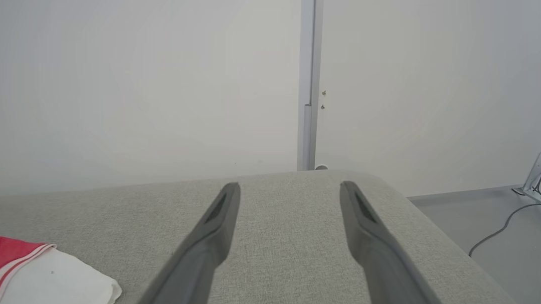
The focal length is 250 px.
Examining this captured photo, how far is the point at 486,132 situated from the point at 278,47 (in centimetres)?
80.2

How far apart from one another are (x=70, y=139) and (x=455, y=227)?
1.14m

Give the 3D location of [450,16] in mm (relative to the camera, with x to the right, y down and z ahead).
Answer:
(503, -379, 635)

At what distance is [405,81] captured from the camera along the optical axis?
0.70m

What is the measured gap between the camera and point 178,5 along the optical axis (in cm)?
48.6

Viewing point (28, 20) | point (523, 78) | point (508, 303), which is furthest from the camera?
point (523, 78)

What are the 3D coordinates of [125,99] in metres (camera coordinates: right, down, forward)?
(-0.314, -0.113, 0.542)

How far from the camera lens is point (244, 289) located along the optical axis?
0.25 metres

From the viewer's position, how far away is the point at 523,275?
614 millimetres

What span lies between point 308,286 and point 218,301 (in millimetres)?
92

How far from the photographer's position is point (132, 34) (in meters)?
0.49

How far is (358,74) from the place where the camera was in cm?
67.4

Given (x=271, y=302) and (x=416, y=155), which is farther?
(x=416, y=155)

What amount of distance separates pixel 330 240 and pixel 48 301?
304 millimetres

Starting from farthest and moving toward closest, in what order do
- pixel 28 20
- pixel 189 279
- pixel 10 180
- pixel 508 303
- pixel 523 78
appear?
pixel 523 78 → pixel 10 180 → pixel 28 20 → pixel 508 303 → pixel 189 279

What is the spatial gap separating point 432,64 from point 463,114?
22.7cm

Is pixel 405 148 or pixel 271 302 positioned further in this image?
pixel 405 148

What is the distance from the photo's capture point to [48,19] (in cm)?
45.6

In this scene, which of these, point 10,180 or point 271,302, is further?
point 10,180

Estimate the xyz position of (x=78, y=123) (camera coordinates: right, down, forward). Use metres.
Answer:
(-0.419, -0.063, 0.545)

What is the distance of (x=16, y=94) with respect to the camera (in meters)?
0.50

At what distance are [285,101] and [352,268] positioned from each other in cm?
42.0

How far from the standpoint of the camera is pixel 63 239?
314 mm
